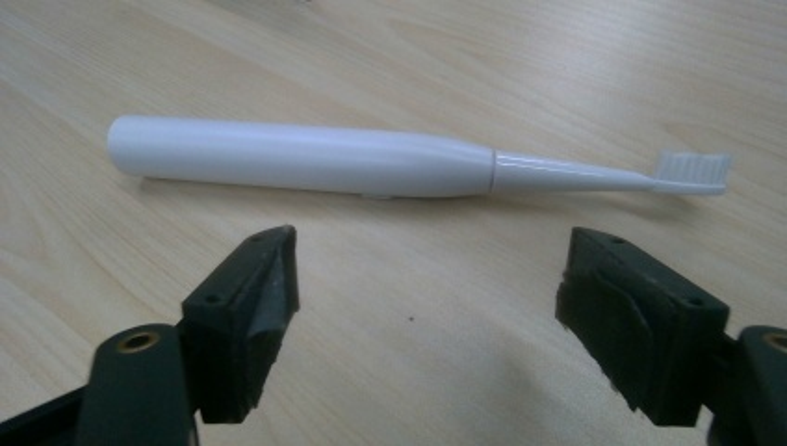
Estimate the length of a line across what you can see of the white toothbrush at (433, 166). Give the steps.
Actual size ≈ 23.2 cm
Edges: (107, 145), (724, 186)
Apparent size = √((724 - 107)² + (186 - 145)²) = 618 px
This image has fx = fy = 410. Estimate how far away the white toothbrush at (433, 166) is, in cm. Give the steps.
Depth = focal length · actual size / apparent size = 410 · 23.2 / 618 = 15.4 cm
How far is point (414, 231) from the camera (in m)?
0.153
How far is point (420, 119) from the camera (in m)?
0.180
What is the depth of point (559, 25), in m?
0.206
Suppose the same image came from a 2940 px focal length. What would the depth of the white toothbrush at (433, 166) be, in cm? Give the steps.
Depth = focal length · actual size / apparent size = 2940 · 23.2 / 618 = 110.4 cm
